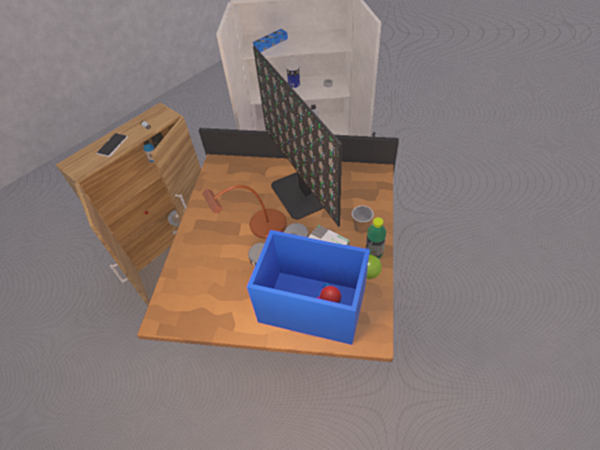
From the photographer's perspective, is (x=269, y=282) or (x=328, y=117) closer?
(x=269, y=282)

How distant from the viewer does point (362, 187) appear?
5.480ft

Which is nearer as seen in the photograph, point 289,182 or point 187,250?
point 187,250

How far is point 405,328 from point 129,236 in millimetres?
1533

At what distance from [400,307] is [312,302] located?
1.259 meters

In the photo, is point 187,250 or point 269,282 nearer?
point 269,282

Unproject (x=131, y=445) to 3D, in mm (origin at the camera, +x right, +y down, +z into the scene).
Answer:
(-741, 975, 1936)

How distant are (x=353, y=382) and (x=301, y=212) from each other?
3.099 feet

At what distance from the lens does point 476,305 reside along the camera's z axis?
2.240m

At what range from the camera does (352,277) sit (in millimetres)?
1338

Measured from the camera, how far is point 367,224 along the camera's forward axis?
1.486 meters

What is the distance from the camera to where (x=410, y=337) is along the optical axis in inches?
84.79

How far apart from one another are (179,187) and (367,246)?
1232 millimetres

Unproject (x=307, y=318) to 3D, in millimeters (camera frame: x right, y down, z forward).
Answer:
(21, 265, 1219)

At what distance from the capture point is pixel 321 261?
1319 millimetres

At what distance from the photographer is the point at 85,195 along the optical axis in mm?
1964

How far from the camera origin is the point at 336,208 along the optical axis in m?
1.355
